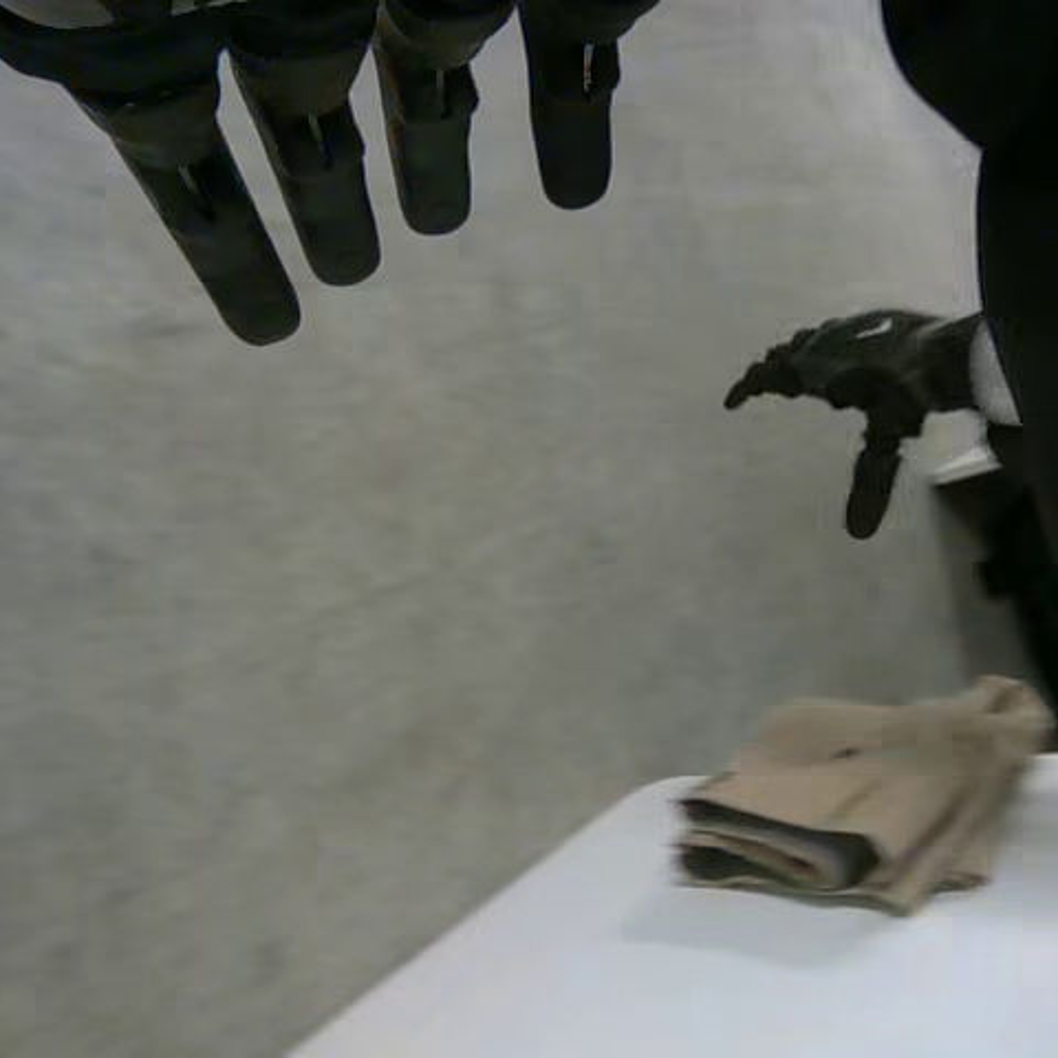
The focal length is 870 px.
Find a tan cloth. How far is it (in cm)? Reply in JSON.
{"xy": [876, 803], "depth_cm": 56.3}
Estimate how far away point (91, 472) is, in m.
0.643
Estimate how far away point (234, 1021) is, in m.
0.628
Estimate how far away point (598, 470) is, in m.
1.031
